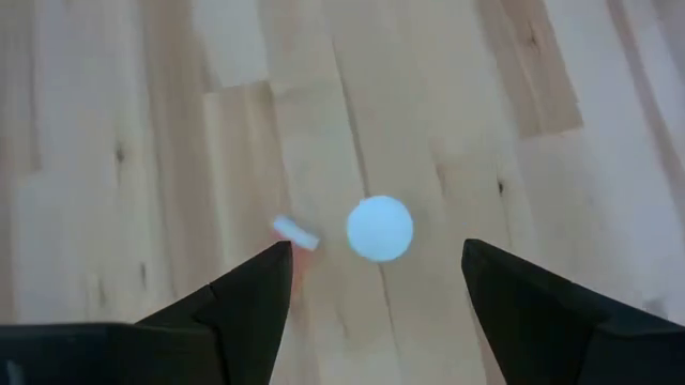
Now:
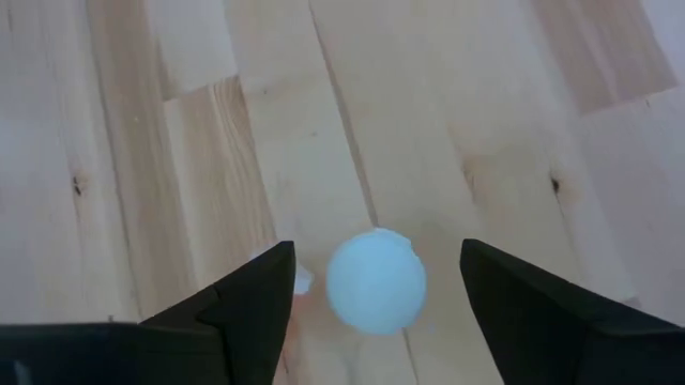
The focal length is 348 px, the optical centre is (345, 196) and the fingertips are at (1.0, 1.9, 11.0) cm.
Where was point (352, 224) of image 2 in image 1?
[352, 202]
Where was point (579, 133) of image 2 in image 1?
[520, 152]
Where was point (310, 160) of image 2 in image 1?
[323, 152]
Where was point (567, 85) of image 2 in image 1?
[513, 116]
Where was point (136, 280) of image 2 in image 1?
[169, 238]
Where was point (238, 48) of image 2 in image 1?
[270, 59]
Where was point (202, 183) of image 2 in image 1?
[233, 162]
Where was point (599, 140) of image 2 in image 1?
[532, 159]
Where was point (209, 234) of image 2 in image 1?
[236, 203]
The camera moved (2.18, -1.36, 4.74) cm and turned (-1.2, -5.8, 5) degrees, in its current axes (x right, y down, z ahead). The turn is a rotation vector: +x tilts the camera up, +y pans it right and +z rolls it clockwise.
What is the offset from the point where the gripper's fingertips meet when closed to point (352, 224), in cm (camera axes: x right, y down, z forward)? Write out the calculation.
Match in image 1: (352, 202)
Lens distortion: small
With the camera's turn undone = (352, 202) rotated by (1.2, 5.8, -5) degrees = (388, 193)
Shift in x = 388 - 352 = 36 px
Pixels from centre = 388 - 345 = 43 px
Depth = (focal length * move right - pixels from centre * move ahead) / shift = (348 * 2.18 - 43 * 4.74) / 36 = (758.64 - 203.82) / 36 = 554.82 / 36 = 15.4 cm
Right of the camera = (x - centre x) * depth / focal length = (352 - 345) * 15.4 / 348 = 0.3 cm
Down from the camera = (y - centre y) * depth / focal length = (224 - 196) * 15.4 / 348 = 1.2 cm
From the fingertips = (right, down, depth) - fingertips = (0.3, 1.2, 15.4) - (1.0, 1.9, 11.0) = (-0.7, -0.7, 4.4) cm
Is that point where the fingertips would close? no
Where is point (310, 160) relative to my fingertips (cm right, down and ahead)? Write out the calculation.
Match in image 1: (323, 152)
Lens distortion: small
With the camera's turn undone = (323, 152) rotated by (1.2, 5.8, -5) degrees = (354, 145)
Shift in x = 354 - 310 = 44 px
Pixels from centre = 354 - 345 = 9 px
Depth = (focal length * move right - pixels from centre * move ahead) / shift = (348 * 2.18 - 9 * 4.74) / 44 = (758.64 - 42.66) / 44 = 715.98 / 44 = 16.3 cm
Right of the camera = (x - centre x) * depth / focal length = (310 - 345) * 16.3 / 348 = -1.6 cm
Down from the camera = (y - centre y) * depth / focal length = (160 - 196) * 16.3 / 348 = -1.7 cm
From the fingertips = (right, down, depth) - fingertips = (-1.6, -1.7, 16.3) - (1.0, 1.9, 11.0) = (-2.6, -3.6, 5.3) cm
Is that point where the fingertips would close? no
